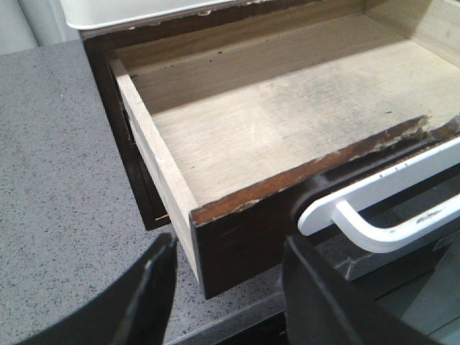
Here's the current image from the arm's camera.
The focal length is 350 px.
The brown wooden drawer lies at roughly 315 mm from the camera.
